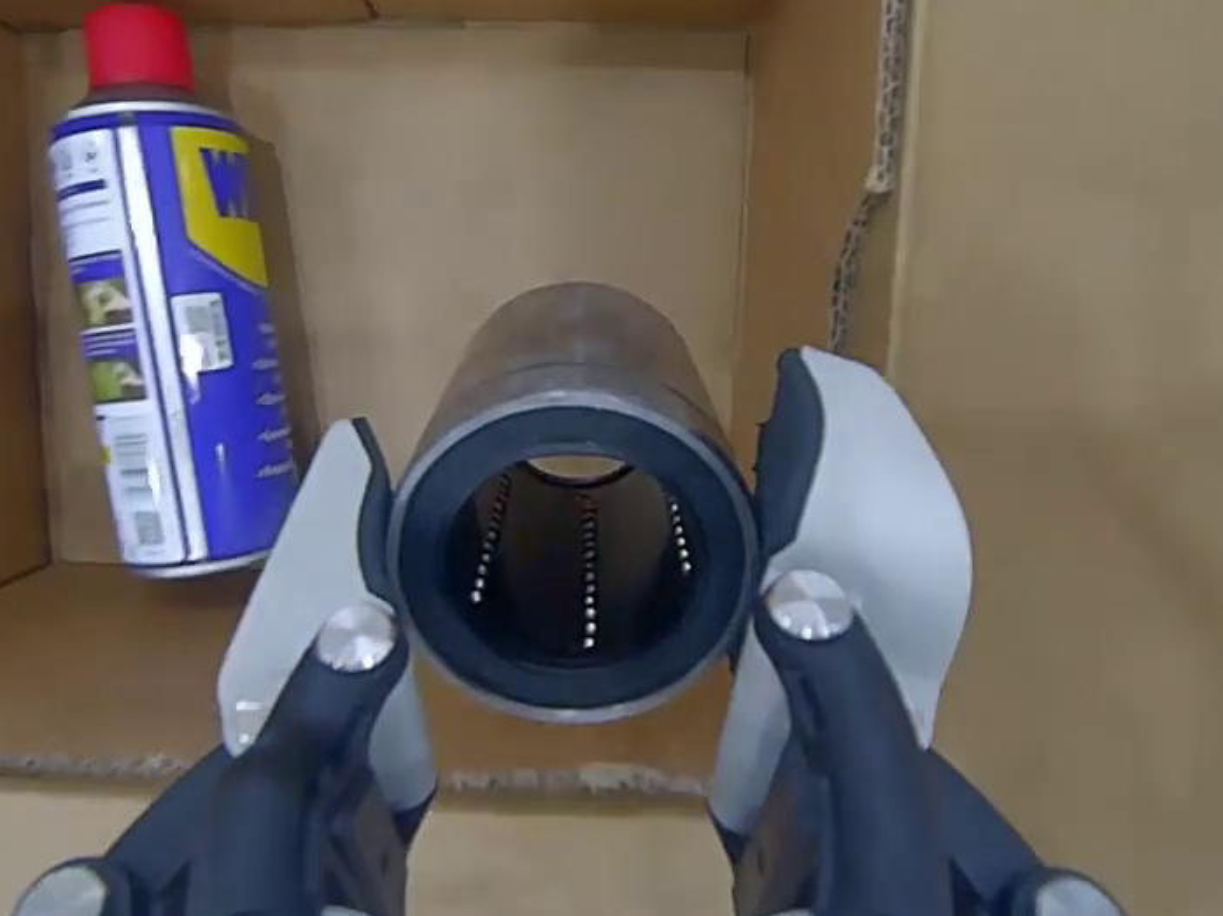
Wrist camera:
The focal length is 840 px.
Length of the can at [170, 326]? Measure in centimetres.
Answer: It measures roughly 19.8 centimetres.
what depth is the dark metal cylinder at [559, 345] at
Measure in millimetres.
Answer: About 121 millimetres.
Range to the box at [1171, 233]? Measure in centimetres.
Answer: About 13.9 centimetres.
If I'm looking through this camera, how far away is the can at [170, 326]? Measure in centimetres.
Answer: The depth is 27.2 centimetres.
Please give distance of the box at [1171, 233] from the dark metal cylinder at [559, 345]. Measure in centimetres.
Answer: They're about 10.8 centimetres apart.
